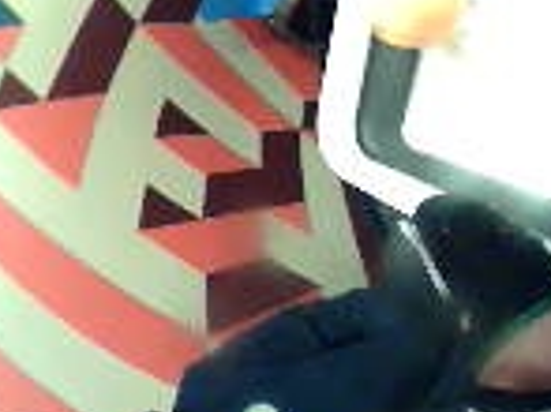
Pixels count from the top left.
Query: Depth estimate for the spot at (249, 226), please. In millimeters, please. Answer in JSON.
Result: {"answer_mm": 1386}
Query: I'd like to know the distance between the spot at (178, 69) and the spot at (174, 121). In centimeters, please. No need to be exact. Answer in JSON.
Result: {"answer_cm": 37}
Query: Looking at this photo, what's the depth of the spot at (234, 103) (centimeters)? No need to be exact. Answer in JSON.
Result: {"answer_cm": 167}
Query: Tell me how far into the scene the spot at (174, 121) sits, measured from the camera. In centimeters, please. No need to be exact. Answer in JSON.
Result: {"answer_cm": 147}
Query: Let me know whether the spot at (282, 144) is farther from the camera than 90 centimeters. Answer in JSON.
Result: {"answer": true}
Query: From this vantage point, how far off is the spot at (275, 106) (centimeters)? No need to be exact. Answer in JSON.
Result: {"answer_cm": 180}
